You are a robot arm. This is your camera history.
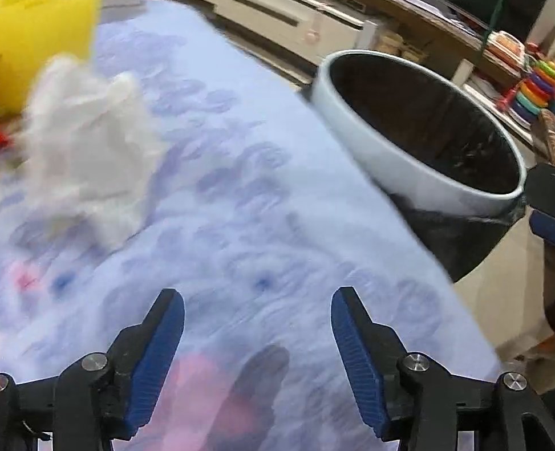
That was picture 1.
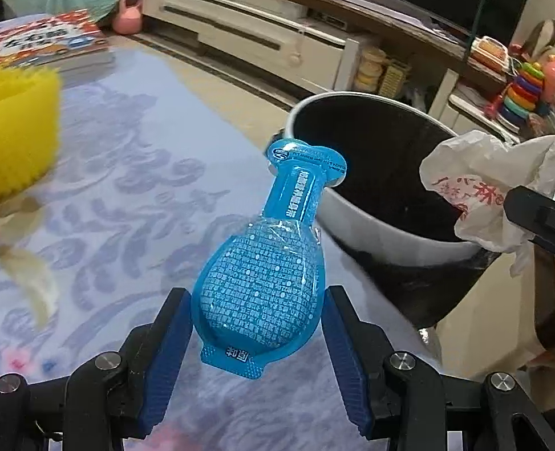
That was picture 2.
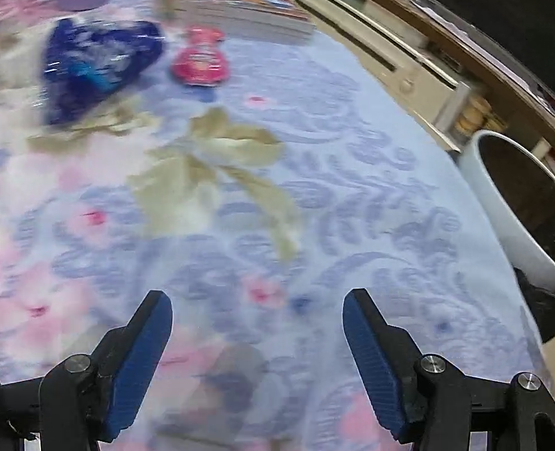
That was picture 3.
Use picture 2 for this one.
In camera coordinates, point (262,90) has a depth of 1.35 m.
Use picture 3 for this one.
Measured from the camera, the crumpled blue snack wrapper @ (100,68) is 0.16 m away.
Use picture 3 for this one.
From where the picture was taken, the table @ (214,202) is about 0.18 m away.
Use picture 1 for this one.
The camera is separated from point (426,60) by 1.15 m.
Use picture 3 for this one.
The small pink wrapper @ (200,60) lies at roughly 0.25 m from the camera.
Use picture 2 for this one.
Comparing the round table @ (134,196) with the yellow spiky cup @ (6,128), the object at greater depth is the round table.
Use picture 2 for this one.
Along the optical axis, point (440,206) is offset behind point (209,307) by 0.23 m.
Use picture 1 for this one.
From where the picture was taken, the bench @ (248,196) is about 0.19 m away.
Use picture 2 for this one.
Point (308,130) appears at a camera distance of 0.31 m.
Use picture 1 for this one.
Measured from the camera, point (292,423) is 0.13 m away.
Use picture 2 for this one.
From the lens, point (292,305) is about 0.11 m away.
